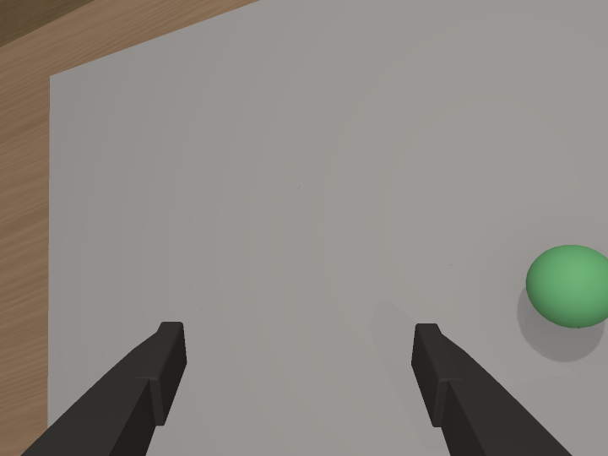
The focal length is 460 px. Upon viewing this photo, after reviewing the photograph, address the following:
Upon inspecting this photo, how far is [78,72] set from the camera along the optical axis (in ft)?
1.326

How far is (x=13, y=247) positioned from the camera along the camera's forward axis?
36.8 cm

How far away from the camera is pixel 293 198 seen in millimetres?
317

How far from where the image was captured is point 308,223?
30.9 centimetres

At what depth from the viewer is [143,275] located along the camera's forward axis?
1.084 feet

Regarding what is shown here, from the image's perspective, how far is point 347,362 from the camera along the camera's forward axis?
27.7 centimetres

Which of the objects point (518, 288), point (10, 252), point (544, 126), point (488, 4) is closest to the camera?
point (518, 288)

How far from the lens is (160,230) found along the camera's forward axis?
33.7 centimetres

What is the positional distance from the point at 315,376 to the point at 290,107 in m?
0.188

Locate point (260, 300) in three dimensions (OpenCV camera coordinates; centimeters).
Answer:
(-2.9, 4.7, 30.3)

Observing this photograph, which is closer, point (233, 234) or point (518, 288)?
point (518, 288)

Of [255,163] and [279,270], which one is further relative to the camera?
[255,163]

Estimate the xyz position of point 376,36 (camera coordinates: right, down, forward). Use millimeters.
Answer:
(53, -140, 336)

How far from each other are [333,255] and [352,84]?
0.126 m

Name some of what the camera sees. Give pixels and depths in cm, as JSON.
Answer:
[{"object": "ball", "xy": [569, 285], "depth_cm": 22.1}]

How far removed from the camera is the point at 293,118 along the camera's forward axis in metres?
0.335

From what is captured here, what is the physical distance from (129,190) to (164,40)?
0.440 ft

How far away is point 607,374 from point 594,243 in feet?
0.233
